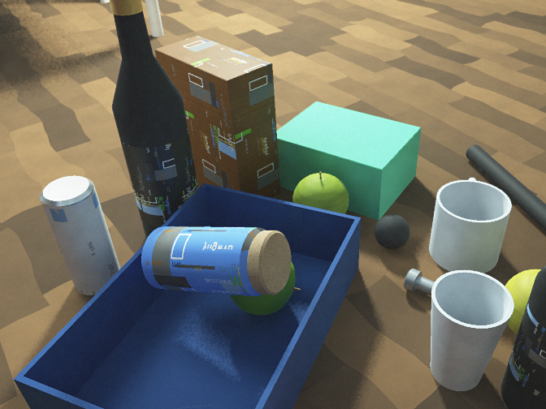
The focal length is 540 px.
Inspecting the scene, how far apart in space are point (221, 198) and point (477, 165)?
0.38 metres

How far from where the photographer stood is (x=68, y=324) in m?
0.49

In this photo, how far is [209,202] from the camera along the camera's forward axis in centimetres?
66.9

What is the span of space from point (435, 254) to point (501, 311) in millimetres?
172

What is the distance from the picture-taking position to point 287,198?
0.75 meters

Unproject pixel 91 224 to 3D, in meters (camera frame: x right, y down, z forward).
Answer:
(-0.189, 0.021, 0.569)

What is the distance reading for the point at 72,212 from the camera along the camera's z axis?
549mm

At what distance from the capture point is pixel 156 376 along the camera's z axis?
525 mm

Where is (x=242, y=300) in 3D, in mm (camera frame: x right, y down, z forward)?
(-30, 97, 542)

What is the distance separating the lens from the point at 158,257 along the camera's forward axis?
0.52m

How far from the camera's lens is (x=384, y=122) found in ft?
2.45

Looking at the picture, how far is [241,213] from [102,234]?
0.16m

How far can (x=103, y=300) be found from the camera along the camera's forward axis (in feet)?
1.72

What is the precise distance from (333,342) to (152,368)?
0.18 metres

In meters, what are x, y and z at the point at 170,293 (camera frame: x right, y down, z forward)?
(-0.116, 0.101, 0.614)

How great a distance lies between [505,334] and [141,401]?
0.36m

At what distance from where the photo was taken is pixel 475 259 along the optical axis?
0.59 m
